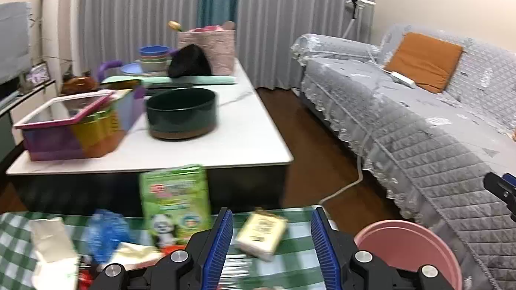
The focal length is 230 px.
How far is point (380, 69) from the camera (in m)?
1.429
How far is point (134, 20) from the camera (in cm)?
150.7
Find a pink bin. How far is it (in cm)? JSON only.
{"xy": [404, 229], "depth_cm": 41.8}
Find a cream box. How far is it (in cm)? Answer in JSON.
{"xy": [262, 239], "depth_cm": 30.5}
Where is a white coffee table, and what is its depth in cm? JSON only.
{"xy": [236, 144], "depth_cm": 37.8}
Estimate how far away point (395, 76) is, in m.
1.148
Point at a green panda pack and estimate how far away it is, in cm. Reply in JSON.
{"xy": [175, 207], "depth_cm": 29.8}
